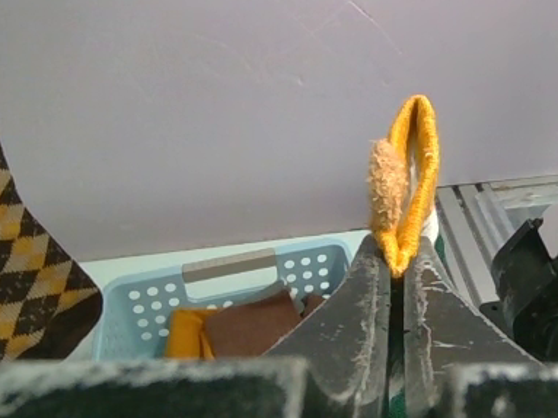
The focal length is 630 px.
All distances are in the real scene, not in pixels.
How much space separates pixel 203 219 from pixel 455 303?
69.2 cm

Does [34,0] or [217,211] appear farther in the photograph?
[217,211]

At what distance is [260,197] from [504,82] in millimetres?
319

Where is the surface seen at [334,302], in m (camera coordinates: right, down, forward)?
(0.009, 0.015, 0.102)

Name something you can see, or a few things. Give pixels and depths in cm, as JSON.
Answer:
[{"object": "yellow cuff", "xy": [405, 178], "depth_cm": 13.2}]

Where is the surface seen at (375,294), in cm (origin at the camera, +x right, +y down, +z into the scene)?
(1.6, 1.4, 10.4)

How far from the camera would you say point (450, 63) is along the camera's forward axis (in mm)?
669

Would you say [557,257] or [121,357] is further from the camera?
[121,357]

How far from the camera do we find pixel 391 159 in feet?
0.439

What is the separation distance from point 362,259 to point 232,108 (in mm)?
593

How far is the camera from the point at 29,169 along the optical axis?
73.8cm

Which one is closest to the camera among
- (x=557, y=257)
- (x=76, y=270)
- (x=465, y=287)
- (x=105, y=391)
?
(x=105, y=391)

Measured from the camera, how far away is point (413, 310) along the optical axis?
9.6cm

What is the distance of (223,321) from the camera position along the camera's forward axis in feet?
1.884

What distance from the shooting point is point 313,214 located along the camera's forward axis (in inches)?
30.78

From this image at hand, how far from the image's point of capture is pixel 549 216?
43.2cm

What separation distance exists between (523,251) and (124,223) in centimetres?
49.1

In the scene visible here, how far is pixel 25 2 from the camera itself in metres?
0.636
